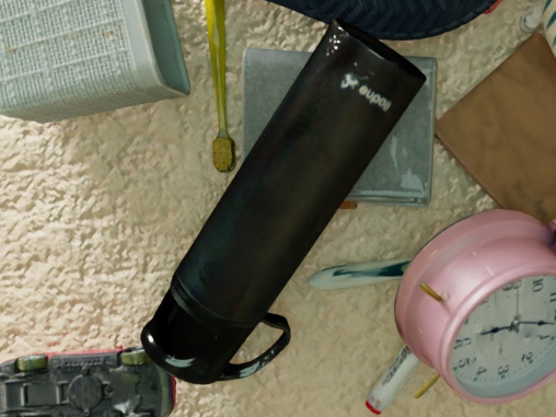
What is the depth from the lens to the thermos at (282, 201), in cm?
63.8
